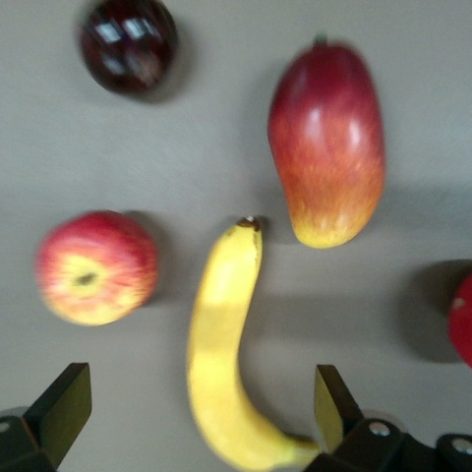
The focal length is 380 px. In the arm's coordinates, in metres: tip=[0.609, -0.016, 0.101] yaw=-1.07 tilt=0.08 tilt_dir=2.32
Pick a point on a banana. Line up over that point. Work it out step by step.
Banana: pixel (220, 344)
Going straight down, the gripper lands at: (221, 319)
Error right in the picture ≈ -0.001 m
Error up in the picture ≈ -0.019 m
Picture right, in the arm's axes = (cos(yaw), sin(yaw)) = (cos(-1.07), sin(-1.07)) = (0.480, -0.877)
Picture up, in the arm's axes = (-sin(yaw), cos(yaw)) = (0.877, 0.480)
Move = error right × picture right + error up × picture up = -0.001 × (0.480, -0.877) + (-0.019) × (0.877, 0.480) = (-0.017, -0.008) m
Goal = tip + move = (0.609, -0.016) + (-0.017, -0.008) = (0.592, -0.024) m
Length of the move = √((-0.017)² + (-0.008)²) = 0.019 m
Lined up already (within 0.02 m)? 0.019 < 0.02, so yes
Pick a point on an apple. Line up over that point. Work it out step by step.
Apple: pixel (94, 267)
Going straight down, the gripper lands at: (221, 319)
Error right in the picture ≈ -0.071 m
Error up in the picture ≈ 0.040 m
Picture right, in the arm's axes = (cos(yaw), sin(yaw)) = (cos(-1.07), sin(-1.07)) = (0.480, -0.877)
Picture up, in the arm's axes = (-sin(yaw), cos(yaw)) = (0.877, 0.480)
Move = error right × picture right + error up × picture up = -0.071 × (0.480, -0.877) + 0.040 × (0.877, 0.480) = (0.001, 0.081) m
Goal = tip + move = (0.609, -0.016) + (0.001, 0.081) = (0.610, 0.065) m
Length of the move = √(0.001² + 0.081²) = 0.081 m
Lined up already (within 0.02 m)? 0.081 ≥ 0.02, so no
